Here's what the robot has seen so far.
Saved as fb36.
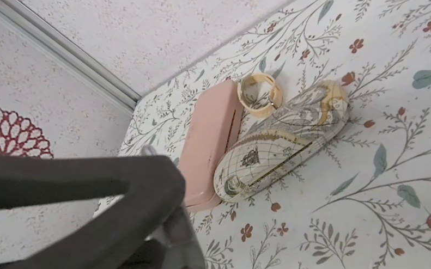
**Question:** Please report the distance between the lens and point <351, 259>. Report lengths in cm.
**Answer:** 26.4

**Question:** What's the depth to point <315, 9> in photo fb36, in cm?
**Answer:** 47.7

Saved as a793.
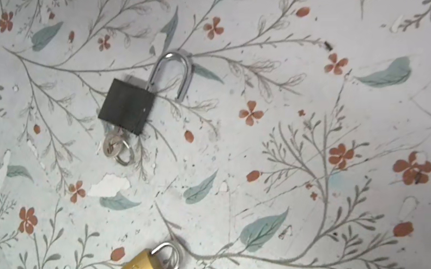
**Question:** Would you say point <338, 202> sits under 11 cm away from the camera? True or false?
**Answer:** false

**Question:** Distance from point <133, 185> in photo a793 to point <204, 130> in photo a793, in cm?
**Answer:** 5.9

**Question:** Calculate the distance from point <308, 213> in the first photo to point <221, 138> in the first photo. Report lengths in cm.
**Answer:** 15.1

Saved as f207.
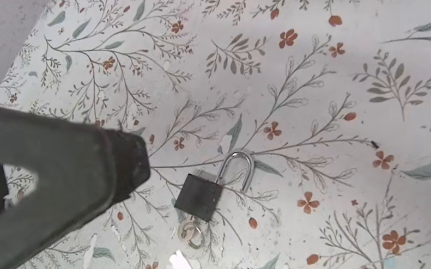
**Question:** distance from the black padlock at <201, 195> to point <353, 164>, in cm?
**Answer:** 11.2

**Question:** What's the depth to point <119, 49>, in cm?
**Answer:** 42.3

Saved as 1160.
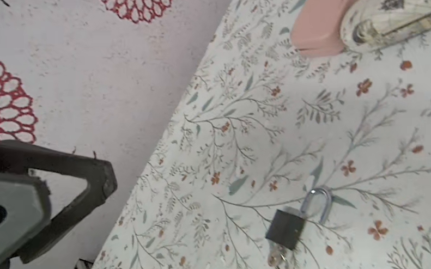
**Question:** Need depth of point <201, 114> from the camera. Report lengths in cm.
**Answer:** 59.0

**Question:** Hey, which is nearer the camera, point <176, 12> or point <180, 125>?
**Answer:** point <180, 125>

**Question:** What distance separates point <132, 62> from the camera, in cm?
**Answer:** 71.4

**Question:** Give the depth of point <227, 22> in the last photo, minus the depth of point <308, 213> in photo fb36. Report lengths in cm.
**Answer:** 36.0

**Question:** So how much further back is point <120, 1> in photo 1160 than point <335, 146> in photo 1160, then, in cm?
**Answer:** 35.8

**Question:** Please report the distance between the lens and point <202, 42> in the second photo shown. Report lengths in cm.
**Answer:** 24.9

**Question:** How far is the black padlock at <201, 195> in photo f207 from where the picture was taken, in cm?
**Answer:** 27.7

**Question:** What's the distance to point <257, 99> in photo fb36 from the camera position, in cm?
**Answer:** 46.3

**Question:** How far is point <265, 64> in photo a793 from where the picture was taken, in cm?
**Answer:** 22.7

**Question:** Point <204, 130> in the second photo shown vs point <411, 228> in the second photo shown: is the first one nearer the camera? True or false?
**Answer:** false

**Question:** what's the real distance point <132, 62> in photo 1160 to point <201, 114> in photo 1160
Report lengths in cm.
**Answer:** 20.7

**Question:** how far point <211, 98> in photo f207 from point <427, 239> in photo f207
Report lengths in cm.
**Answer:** 19.8

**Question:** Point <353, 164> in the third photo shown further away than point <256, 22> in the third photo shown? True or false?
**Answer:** false

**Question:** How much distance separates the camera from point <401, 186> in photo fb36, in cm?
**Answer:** 26.6

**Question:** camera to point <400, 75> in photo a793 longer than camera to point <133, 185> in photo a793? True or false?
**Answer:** false

